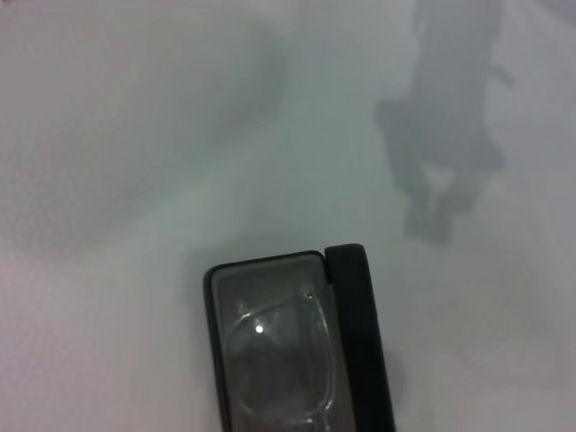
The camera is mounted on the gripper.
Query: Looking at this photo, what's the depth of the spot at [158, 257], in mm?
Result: 282
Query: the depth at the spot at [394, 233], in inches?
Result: 13.3
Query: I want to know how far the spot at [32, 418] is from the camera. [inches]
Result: 9.9
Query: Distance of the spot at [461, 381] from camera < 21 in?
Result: Yes.
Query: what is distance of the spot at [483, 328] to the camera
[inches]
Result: 13.9
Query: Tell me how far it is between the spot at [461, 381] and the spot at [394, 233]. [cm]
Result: 10.1
